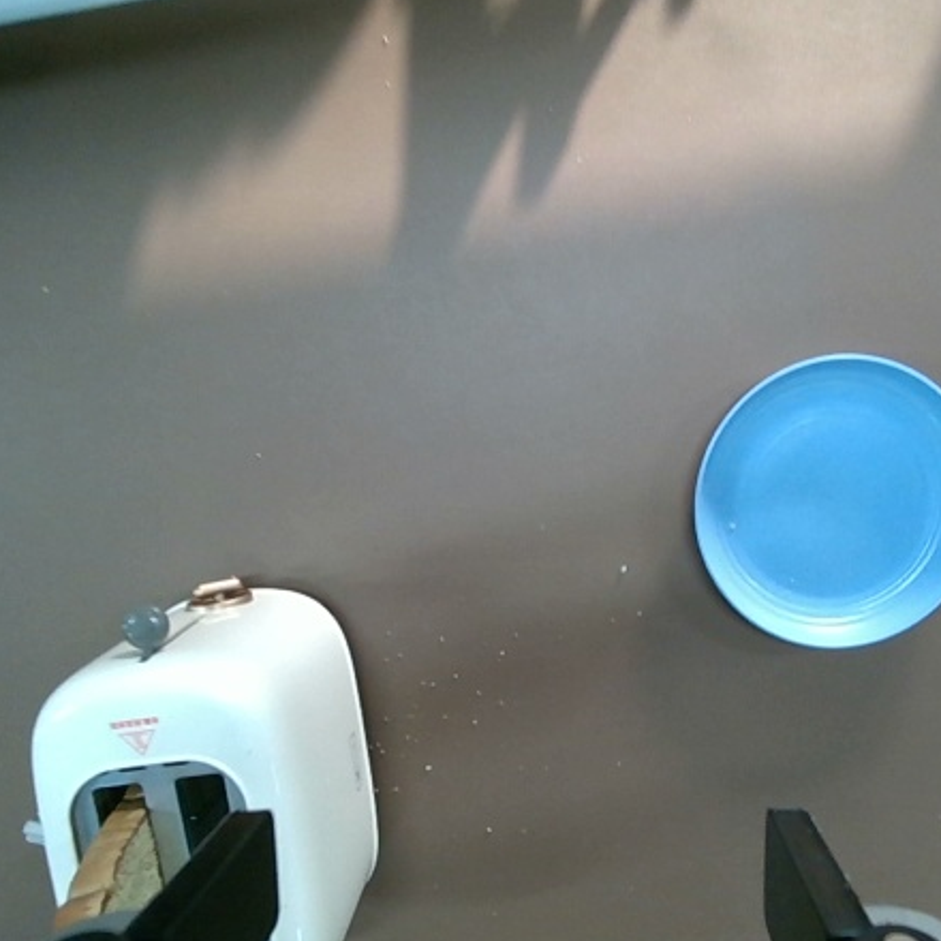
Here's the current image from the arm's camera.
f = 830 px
sideways move needed to align with the white toaster at <234, 717> (metres)?
Left 0.160 meters.
